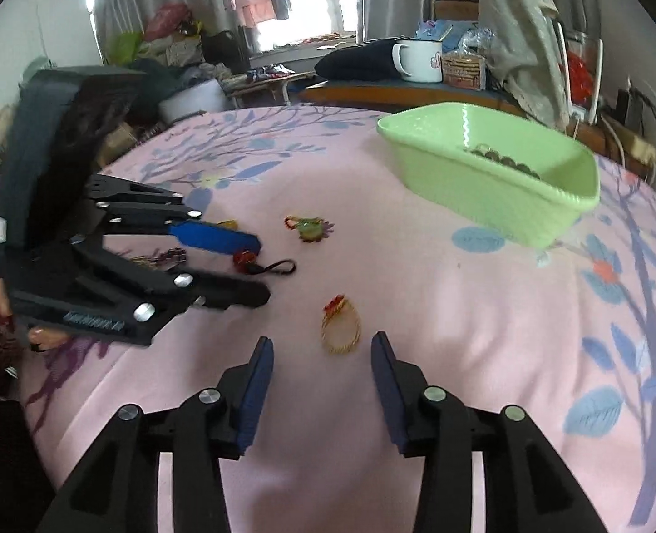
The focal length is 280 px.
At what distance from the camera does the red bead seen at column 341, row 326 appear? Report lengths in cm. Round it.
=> 14 cm
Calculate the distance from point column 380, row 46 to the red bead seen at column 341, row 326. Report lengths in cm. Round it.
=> 52 cm
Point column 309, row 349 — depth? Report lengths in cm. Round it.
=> 13 cm
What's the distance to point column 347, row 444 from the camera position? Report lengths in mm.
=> 97 mm
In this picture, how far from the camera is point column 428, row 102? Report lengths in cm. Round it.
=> 39 cm
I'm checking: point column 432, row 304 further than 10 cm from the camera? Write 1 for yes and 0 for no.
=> 1
